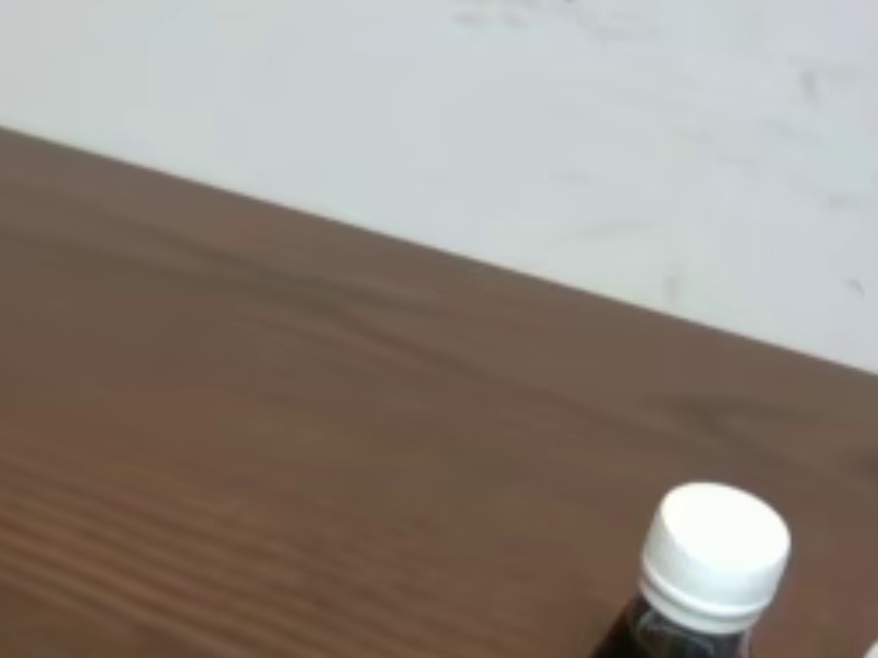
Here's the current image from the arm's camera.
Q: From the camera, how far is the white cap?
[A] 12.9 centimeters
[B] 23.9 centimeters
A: B
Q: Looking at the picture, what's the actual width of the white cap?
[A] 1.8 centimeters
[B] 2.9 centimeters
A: B
